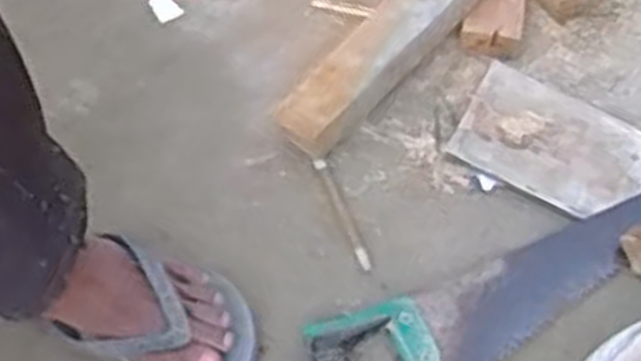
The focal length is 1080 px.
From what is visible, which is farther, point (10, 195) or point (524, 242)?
point (524, 242)

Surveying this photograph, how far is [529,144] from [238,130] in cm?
26.1

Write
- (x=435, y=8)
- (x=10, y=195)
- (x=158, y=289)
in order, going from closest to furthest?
(x=10, y=195) → (x=158, y=289) → (x=435, y=8)

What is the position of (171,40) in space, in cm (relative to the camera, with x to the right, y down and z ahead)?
(-14.1, -13.2, 103.0)

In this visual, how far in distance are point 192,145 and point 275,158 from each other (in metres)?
0.08

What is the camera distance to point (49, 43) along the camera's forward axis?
1018 millimetres

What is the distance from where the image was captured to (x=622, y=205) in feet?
3.08

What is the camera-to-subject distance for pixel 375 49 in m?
0.96

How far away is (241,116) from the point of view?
98.3 cm

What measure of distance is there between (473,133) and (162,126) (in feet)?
0.92

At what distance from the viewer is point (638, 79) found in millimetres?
1006

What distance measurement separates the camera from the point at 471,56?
100.8 cm

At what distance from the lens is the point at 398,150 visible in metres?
0.97

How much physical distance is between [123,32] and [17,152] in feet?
1.15

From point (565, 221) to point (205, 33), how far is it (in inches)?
14.88

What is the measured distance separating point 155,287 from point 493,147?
1.050 ft

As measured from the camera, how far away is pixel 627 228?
93.1 cm

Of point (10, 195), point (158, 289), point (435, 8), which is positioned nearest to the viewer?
point (10, 195)

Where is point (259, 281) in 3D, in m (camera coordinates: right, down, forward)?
(-0.052, 0.086, 0.917)

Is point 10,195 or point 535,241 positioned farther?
point 535,241

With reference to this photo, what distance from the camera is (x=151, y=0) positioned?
1.04 meters

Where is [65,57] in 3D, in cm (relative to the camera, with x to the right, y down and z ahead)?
(-23.8, -11.5, 101.4)

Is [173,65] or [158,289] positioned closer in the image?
[158,289]
